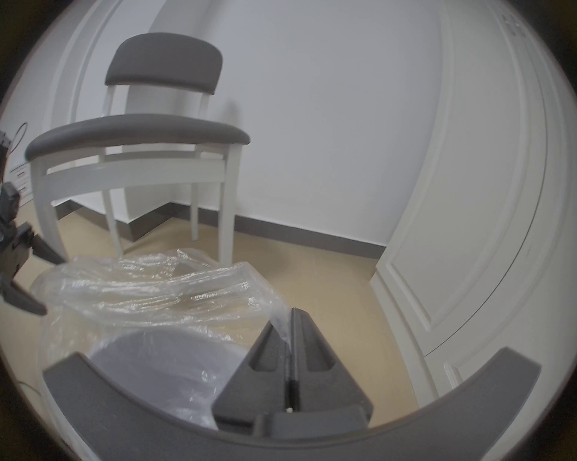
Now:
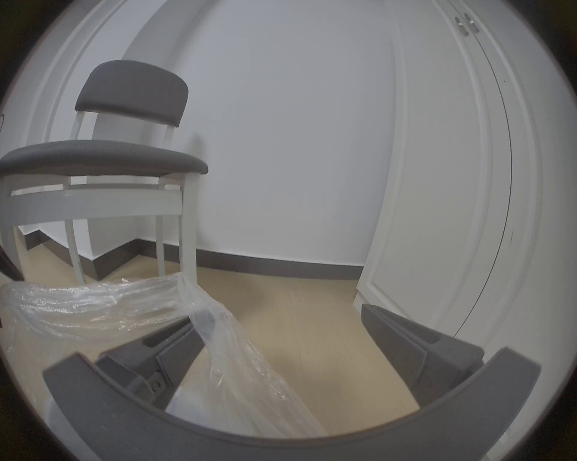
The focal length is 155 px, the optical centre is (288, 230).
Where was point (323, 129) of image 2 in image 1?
[363, 102]
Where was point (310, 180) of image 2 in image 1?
[345, 154]
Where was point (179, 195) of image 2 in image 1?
[222, 164]
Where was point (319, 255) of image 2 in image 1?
[344, 230]
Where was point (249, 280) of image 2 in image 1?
[275, 246]
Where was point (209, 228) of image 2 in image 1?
[242, 194]
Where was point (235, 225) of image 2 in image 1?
[267, 192]
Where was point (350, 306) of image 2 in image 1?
[366, 283]
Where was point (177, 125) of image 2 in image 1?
[212, 93]
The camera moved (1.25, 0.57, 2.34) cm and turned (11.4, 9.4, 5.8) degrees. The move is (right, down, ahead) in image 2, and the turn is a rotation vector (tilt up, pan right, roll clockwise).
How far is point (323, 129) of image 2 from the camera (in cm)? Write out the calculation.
Same point in image 1: (363, 102)
Lens distortion: too large to triangulate
Depth ≈ 59.7 cm
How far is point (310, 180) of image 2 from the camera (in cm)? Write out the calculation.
Same point in image 1: (345, 154)
Lens distortion: too large to triangulate
Depth ≈ 65.0 cm
